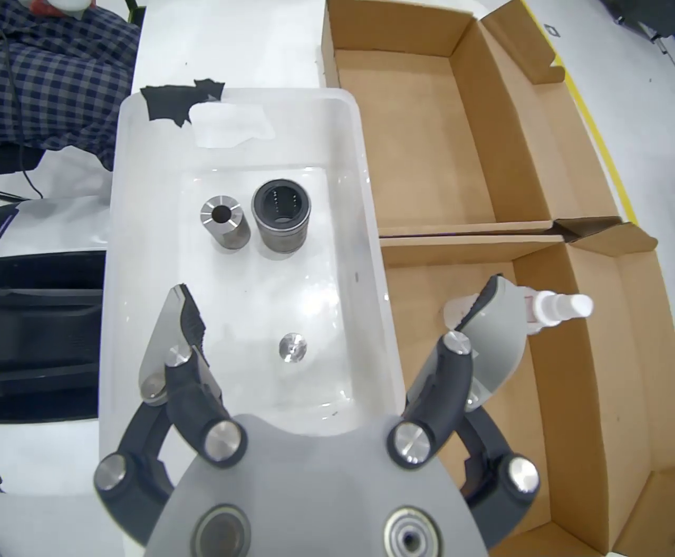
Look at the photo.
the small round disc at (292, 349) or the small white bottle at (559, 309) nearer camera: The small white bottle
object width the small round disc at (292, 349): 28 millimetres
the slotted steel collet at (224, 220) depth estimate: 244 millimetres
